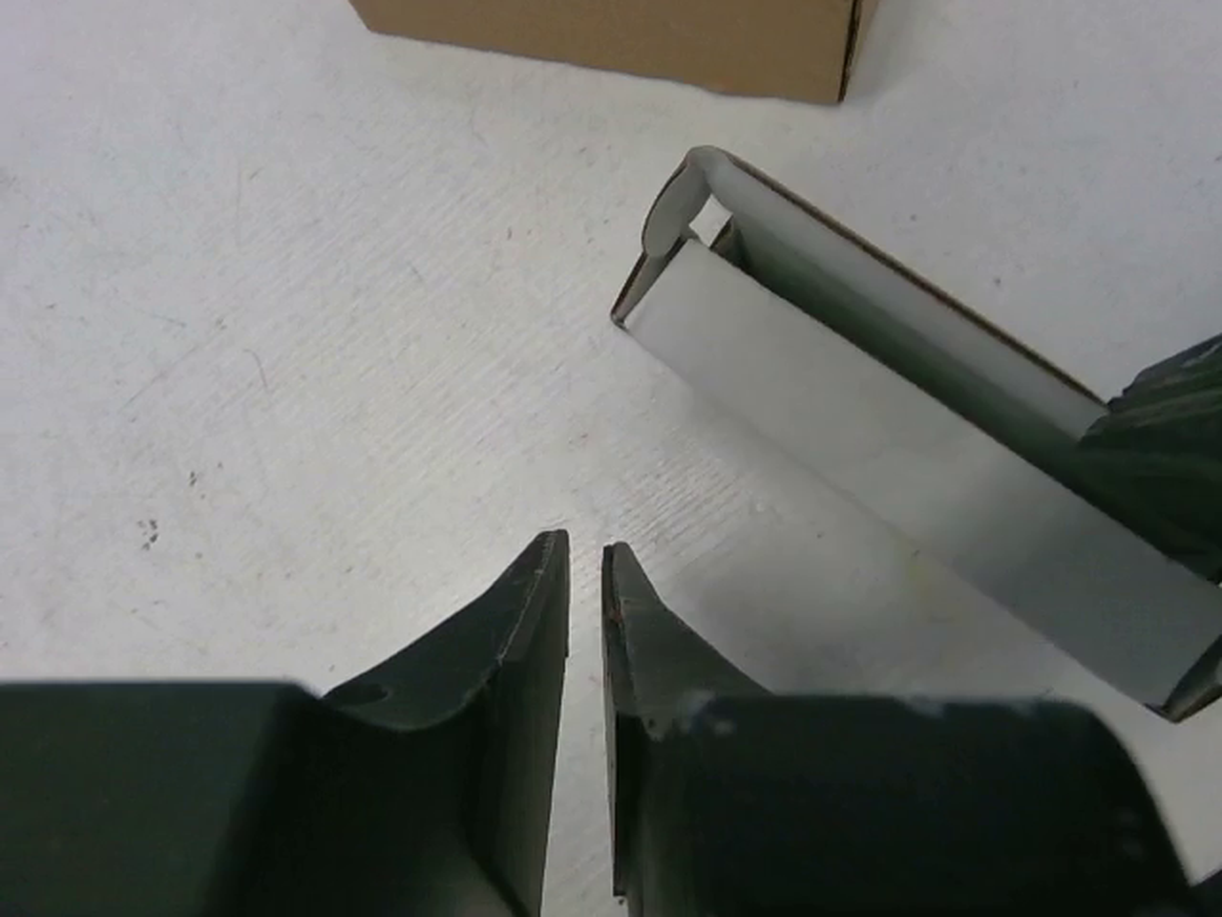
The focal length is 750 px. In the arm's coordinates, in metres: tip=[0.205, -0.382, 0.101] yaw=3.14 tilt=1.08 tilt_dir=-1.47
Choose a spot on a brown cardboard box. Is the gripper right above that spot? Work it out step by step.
Brown cardboard box: pixel (791, 48)
Where the gripper would land: (644, 573)
Gap right in the image ≈ 0.048 m
Gap up in the image ≈ 0.148 m
Image right, in the arm's axes = (cos(yaw), sin(yaw)) = (cos(3.14), sin(3.14)) = (-1.000, 0.002)
Image up, in the arm's axes = (-sin(yaw), cos(yaw)) = (-0.002, -1.000)
Move = gap right × image right + gap up × image up = 0.048 × (-1.000, 0.002) + 0.148 × (-0.002, -1.000) = (-0.048, -0.148) m
Target = tip + move = (0.205, -0.382) + (-0.048, -0.148) = (0.157, -0.530) m
Distance to move = √((-0.048)² + (-0.148)²) = 0.156 m
Lined up (within 0.02 m)? 0.156 ≥ 0.02, so no
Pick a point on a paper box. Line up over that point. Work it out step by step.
Paper box: pixel (927, 415)
Where the gripper would land: (644, 573)
Gap right in the image ≈ 0.066 m
Gap up in the image ≈ 0.025 m
Image right, in the arm's axes = (cos(yaw), sin(yaw)) = (cos(3.14), sin(3.14)) = (-1.000, 0.002)
Image up, in the arm's axes = (-sin(yaw), cos(yaw)) = (-0.002, -1.000)
Move = gap right × image right + gap up × image up = 0.066 × (-1.000, 0.002) + 0.025 × (-0.002, -1.000) = (-0.066, -0.025) m
Target = tip + move = (0.205, -0.382) + (-0.066, -0.025) = (0.139, -0.407) m
Distance to move = √((-0.066)² + (-0.025)²) = 0.071 m
Lined up before moving (within 0.02 m)? 0.071 ≥ 0.02, so no
